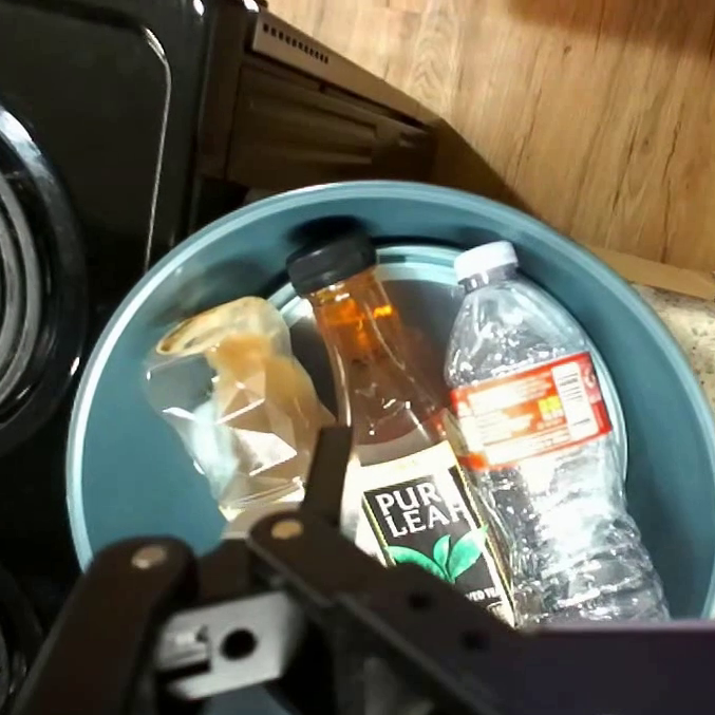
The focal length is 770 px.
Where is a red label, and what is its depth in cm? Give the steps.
Position in the image: (532, 412)
Edge pixels: (464, 432), (599, 392)
Span in the image = √((599 − 464)² + (432 − 392)²) = 141 px
Physical span ≈ 5.9 cm
Distance from the camera = focal length × physical span / span in the image = 770 × 5.9 / 141 = 32.2 cm
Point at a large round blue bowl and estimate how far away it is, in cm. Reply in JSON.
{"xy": [138, 493], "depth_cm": 37.9}
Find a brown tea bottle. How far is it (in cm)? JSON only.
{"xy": [425, 512], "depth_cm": 36.1}
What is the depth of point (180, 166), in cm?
38.2
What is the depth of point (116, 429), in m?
0.35
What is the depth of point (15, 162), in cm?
39.6
